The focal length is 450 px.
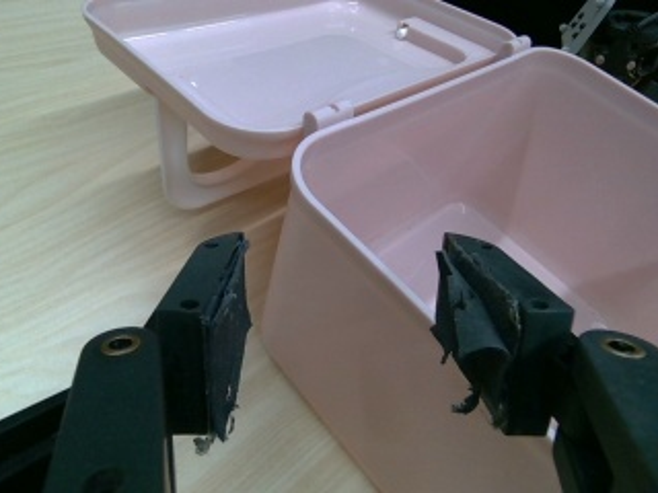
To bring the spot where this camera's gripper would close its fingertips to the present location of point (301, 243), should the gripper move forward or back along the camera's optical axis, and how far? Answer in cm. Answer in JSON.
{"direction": "forward", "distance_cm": 4.7}

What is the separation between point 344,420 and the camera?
20.2cm

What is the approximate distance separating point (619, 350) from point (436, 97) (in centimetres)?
16.4

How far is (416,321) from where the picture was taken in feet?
0.39

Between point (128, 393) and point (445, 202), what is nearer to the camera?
point (128, 393)

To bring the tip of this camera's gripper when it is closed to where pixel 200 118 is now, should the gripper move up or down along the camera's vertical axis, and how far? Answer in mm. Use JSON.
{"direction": "up", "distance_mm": 61}

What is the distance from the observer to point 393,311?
5.47 inches

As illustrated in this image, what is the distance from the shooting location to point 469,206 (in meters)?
0.35

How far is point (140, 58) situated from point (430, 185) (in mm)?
185

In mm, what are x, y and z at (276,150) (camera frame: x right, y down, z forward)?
(-23, -41, 191)

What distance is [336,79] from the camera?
10.33 inches

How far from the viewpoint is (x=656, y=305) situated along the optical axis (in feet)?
0.92

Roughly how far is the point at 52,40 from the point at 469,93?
34.1 cm

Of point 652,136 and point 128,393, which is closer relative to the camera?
point 128,393

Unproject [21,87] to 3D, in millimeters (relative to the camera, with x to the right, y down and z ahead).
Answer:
(-227, -118, 314)

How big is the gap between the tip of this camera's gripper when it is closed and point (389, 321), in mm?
38

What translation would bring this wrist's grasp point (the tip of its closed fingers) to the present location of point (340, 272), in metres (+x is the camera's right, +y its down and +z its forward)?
(-0.001, 0.002, 0.037)

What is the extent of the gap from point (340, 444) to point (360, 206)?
0.401 feet

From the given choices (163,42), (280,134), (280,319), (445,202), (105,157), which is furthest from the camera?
(445,202)

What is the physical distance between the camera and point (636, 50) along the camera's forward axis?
32.8 cm

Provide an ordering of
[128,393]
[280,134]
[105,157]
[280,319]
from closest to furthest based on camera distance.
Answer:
[128,393]
[280,134]
[280,319]
[105,157]

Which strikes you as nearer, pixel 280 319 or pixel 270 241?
pixel 280 319

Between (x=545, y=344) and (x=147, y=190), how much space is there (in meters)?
0.27

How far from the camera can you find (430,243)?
1.040 feet

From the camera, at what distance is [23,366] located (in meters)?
0.20

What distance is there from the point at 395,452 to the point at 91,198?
229mm

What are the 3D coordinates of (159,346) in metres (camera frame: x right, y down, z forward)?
(-0.027, 0.016, 0.069)
